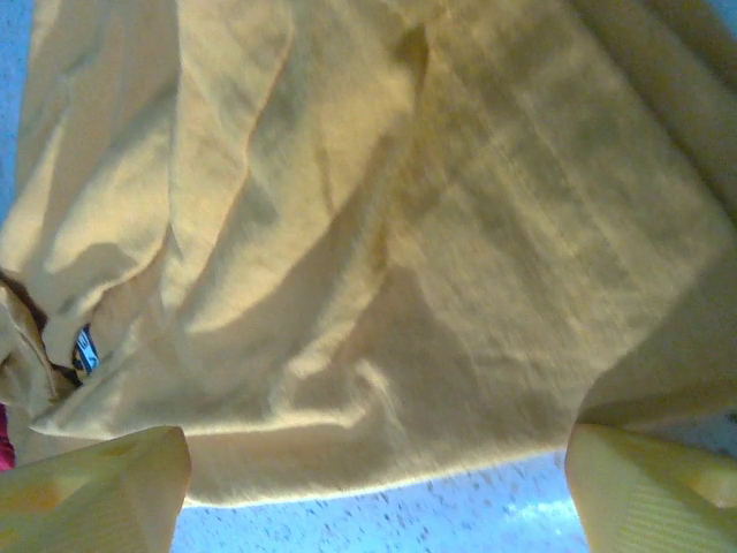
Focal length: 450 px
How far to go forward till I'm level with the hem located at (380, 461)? Roughly 2.9 centimetres
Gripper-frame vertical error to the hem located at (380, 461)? 3.6 centimetres down
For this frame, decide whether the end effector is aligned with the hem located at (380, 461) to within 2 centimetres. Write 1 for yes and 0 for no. 0
